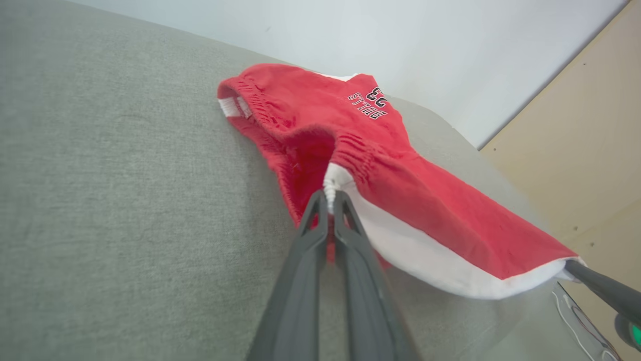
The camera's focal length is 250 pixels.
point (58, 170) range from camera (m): 0.130
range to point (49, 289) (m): 0.101
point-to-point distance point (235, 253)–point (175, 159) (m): 0.078
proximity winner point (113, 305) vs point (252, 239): point (113, 305)
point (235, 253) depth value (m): 0.148
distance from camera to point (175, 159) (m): 0.167
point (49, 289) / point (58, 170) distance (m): 0.066
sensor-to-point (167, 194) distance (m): 0.150
